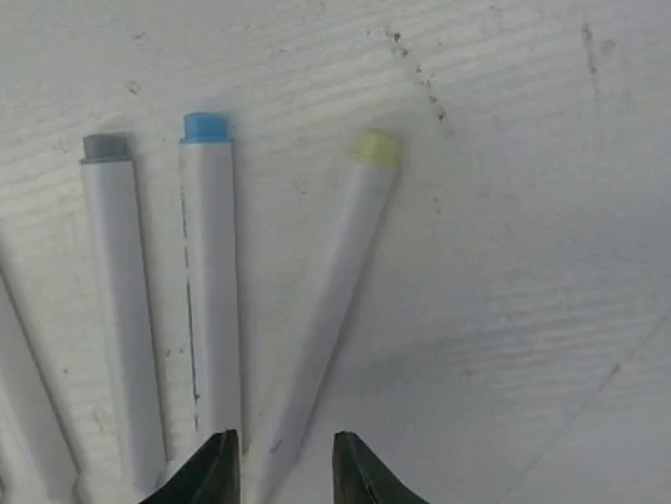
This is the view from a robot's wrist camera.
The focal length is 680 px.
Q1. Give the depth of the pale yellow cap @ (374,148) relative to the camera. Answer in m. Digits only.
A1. 0.164

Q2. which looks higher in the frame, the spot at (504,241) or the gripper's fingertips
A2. the spot at (504,241)

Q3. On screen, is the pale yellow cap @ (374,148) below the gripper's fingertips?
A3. no

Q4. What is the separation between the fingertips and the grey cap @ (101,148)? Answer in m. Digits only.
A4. 0.080

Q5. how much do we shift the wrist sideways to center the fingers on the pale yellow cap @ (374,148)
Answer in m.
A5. right 0.022

